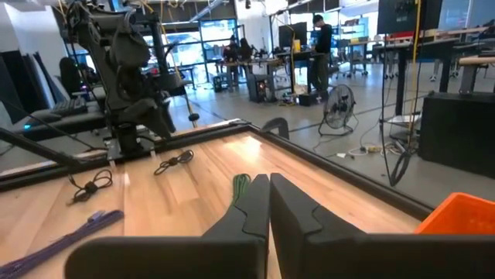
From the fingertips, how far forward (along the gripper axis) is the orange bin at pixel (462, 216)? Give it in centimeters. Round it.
Around 14 centimeters

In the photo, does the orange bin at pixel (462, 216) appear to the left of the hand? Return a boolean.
False

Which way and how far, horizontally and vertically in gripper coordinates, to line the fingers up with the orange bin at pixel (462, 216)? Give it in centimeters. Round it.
Right by 23 centimeters, then down by 12 centimeters

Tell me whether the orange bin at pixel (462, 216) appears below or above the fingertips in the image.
Below

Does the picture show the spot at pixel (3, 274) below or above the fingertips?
Below

